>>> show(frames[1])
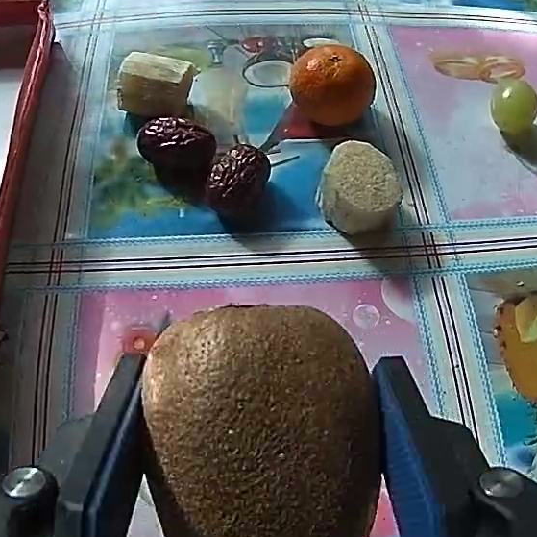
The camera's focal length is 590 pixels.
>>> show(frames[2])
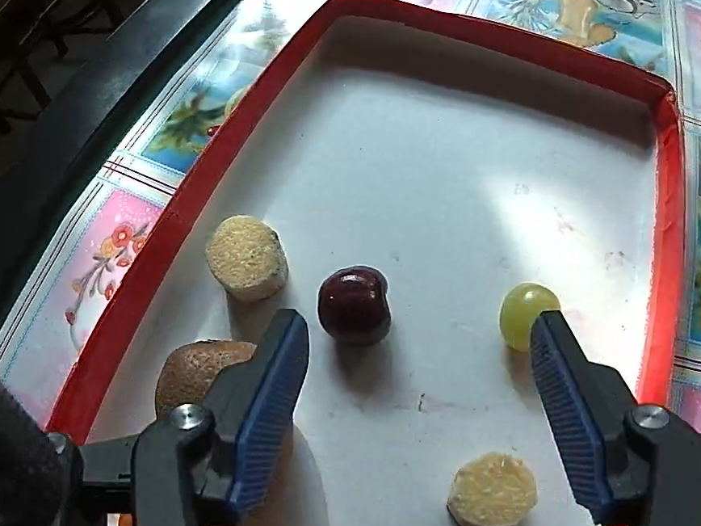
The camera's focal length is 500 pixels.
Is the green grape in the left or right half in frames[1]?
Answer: right
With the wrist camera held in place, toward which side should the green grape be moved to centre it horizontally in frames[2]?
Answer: left
